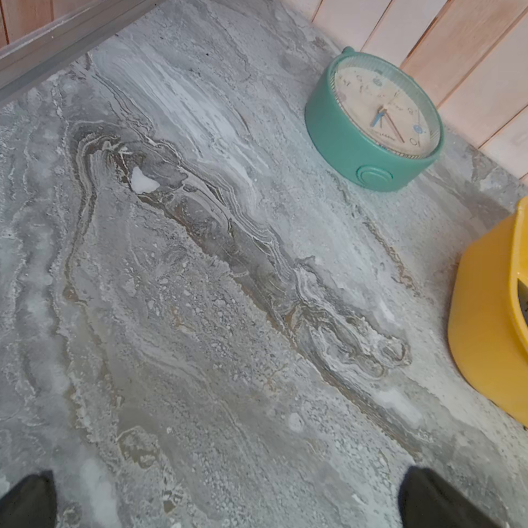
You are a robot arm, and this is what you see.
Before grasping the green clock seen at <375, 120>, what lateral and vertical alignment move is needed? -> Right by 12.7 centimetres and up by 5.7 centimetres
Along the approach axis only, how far from the fingertips to the green clock seen at <375, 120>? -> Around 27.6 centimetres
